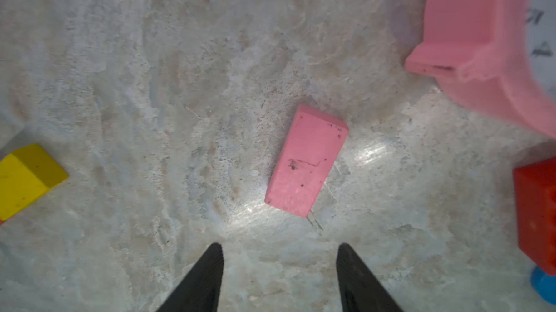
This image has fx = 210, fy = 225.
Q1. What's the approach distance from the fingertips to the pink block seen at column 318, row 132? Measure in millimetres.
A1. The pink block seen at column 318, row 132 is 42 mm ahead.

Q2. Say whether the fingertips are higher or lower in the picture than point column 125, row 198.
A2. The fingertips are lower in the picture.

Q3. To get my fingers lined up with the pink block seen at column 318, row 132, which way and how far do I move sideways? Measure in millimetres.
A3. From here, 19 mm right.

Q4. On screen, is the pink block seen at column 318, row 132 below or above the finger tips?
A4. The pink block seen at column 318, row 132 appears above the finger tips in the photo.

